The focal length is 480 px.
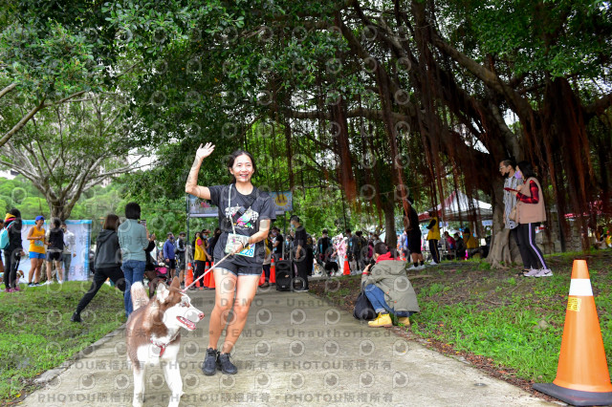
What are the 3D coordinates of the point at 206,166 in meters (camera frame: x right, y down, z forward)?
(-2.34, -0.86, 11.16)

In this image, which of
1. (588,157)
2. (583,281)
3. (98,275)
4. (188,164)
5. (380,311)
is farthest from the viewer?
(188,164)

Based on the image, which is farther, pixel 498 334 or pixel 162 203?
pixel 162 203

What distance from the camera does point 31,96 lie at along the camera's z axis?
5309mm

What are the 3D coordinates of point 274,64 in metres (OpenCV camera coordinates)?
(-0.41, -1.84, 6.30)

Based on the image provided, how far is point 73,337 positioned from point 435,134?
20.5 ft

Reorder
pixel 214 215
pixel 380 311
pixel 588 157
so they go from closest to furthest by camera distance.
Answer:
pixel 380 311
pixel 588 157
pixel 214 215

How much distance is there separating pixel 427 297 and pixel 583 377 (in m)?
4.16

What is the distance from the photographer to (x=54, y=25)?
16.6 feet

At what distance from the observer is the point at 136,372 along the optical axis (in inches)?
109

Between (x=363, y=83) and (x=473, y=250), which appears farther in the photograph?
(x=473, y=250)

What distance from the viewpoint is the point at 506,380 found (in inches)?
130

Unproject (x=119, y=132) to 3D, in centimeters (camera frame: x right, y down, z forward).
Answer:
(-584, -223, 1490)

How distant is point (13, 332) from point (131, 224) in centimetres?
204

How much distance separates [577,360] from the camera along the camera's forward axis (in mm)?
2947

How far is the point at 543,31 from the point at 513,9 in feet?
1.90

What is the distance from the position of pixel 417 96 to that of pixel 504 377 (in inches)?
243

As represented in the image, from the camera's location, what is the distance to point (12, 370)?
4078 mm

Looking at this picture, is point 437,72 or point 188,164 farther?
point 188,164

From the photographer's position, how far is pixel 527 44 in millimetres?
7336

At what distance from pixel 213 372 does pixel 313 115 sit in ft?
23.1

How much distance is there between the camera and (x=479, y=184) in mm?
9852

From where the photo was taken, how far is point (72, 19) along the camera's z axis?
17.5 feet
